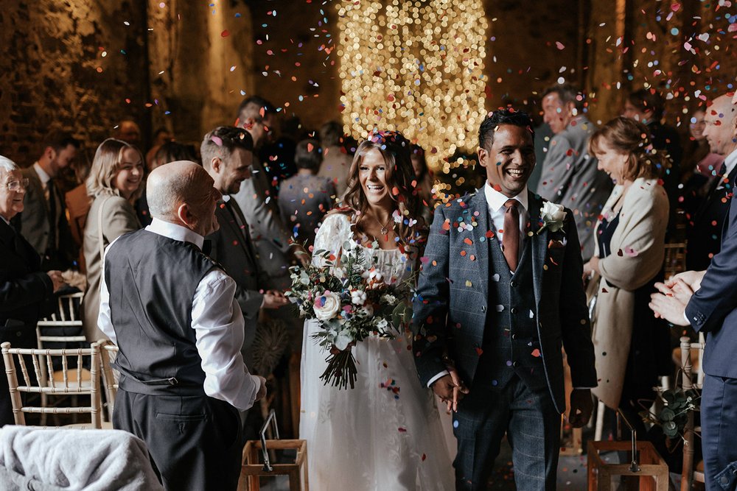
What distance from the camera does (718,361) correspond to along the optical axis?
2160 mm

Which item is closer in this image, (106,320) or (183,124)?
(106,320)

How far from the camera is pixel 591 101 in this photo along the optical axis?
873cm

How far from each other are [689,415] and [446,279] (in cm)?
129

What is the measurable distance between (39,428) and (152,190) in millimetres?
808

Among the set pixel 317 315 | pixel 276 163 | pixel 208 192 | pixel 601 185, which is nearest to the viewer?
pixel 208 192

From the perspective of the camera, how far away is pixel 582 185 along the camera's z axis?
4.81 m

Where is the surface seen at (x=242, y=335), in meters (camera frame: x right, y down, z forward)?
(-0.39, 0.28, 2.13)

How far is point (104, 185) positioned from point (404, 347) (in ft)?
6.74

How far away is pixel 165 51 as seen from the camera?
25.3 ft

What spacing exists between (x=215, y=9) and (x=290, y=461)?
6923mm

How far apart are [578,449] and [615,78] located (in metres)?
5.46

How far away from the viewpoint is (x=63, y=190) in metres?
6.16

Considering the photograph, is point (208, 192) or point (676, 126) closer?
point (208, 192)

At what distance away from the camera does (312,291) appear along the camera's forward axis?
2.71 metres

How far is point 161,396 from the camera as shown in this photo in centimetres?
216

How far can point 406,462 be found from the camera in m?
2.88

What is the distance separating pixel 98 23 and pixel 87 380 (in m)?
4.08

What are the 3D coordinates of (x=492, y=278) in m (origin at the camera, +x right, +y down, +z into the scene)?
(0.42, 0.11, 2.33)

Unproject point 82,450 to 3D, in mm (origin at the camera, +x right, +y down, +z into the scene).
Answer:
(-668, 480, 1591)

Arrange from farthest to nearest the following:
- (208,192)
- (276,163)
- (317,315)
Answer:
(276,163)
(317,315)
(208,192)

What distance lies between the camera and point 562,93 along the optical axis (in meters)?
5.77

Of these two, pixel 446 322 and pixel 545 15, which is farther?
pixel 545 15
